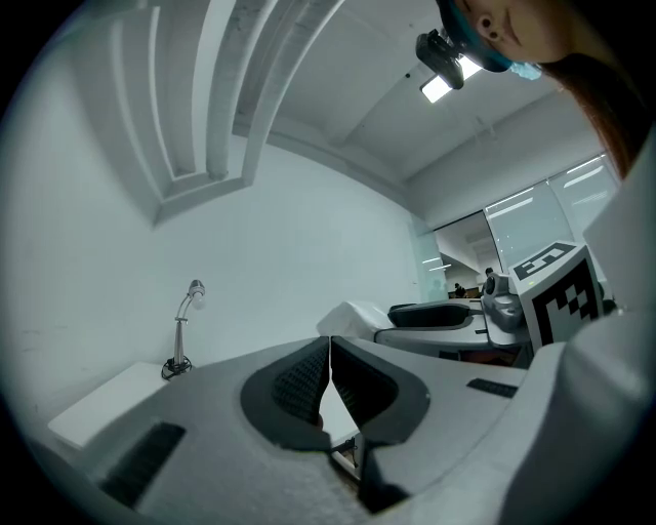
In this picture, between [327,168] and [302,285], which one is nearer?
[302,285]

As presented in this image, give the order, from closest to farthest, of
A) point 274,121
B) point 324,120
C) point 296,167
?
1. point 296,167
2. point 274,121
3. point 324,120

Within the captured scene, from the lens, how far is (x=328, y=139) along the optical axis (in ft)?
5.666

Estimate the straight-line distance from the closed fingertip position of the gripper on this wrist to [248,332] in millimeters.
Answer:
814

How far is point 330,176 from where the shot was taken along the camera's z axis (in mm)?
1364

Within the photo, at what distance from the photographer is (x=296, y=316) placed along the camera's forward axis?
882mm

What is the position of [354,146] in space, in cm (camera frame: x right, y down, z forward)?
(37.6, -174.1, 199.1)

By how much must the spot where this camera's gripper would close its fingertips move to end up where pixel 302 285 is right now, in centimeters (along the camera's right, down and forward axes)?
(-17.2, 9.5, 84.5)

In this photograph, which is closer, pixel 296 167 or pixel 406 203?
pixel 296 167

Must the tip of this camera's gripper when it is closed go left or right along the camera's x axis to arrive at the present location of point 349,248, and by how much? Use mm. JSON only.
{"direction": "right", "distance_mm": 154}

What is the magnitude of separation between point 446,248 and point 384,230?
2.798 meters

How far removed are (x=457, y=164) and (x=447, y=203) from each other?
735 millimetres

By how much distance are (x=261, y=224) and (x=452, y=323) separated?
3.281 ft

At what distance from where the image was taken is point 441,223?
2186 millimetres

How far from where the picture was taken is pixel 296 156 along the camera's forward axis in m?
1.216

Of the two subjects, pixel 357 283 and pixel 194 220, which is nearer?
pixel 194 220

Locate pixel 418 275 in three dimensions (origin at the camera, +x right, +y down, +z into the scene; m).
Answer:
(1.120, 0.168, 1.774)

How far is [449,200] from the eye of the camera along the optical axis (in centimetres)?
206.9

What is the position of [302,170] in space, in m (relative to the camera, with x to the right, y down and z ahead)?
(-0.224, -0.783, 1.204)

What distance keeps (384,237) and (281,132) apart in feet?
5.284

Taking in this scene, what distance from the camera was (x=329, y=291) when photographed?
1046mm

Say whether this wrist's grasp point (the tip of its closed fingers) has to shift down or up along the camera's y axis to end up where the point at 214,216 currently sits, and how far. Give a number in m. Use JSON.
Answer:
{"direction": "up", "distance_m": 0.316}

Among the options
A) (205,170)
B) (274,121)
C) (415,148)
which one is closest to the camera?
(205,170)

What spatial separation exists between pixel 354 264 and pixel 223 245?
0.920m

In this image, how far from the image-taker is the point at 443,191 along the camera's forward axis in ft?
6.995

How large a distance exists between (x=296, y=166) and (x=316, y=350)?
55.98 inches

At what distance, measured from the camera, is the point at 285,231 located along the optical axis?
3.230 ft
